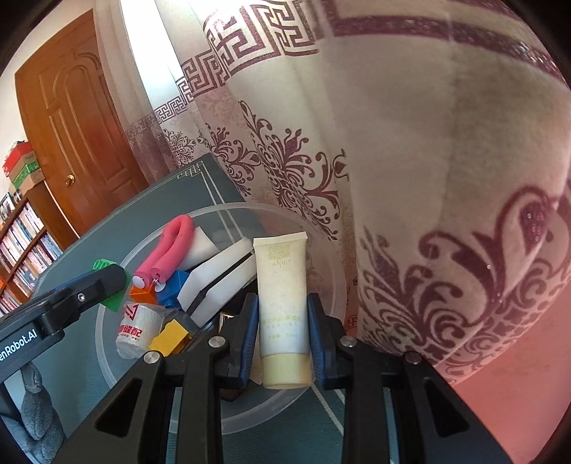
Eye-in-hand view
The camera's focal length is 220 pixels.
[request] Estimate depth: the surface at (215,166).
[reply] 45.8 centimetres
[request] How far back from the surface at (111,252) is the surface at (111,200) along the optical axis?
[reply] 76.8 centimetres
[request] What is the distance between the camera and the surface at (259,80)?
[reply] 10.1 centimetres
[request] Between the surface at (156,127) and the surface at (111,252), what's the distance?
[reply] 55.5 centimetres
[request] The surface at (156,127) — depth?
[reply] 62.0 centimetres
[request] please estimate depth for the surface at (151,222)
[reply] 34.2 centimetres
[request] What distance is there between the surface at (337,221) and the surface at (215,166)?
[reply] 38.4 centimetres
